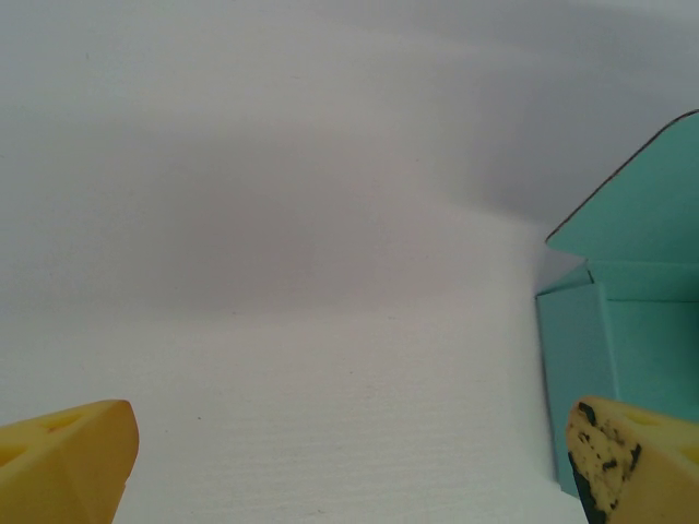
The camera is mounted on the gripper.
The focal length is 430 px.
Range to the paper box at <639, 317>? Answer in centimetres. Round it. Write numbers in words. -> twenty-five centimetres
Distance of point <369, 384> from the lens? Answer in centimetres. Round it. Write numbers in words. -> twenty-one centimetres
If you stretched a string from point <90, 33> straight to the paper box at <639, 317>, how long would it be? Answer in centimetres. Round it. Write numbers in words. -> thirty-five centimetres
Find the distance between point <198, 186> and the camera. Answer in centimetres. Round it. Write numbers in words. -> twenty-one centimetres
What distance is point <257, 154> from the camera at? Answer in centimetres. Round it. Write numbers in words. -> twenty-three centimetres
What's the depth of point <474, 492> in this frame? Answer in centimetres. Round it. Write numbers in words. -> twenty-one centimetres
what depth is point <90, 33> at
Answer in centimetres. Round it. Write numbers in words. -> twenty-two centimetres
Tell me the distance from the camera to point <485, 425>. Answer in centimetres. Round it. Write numbers in words. -> twenty-two centimetres
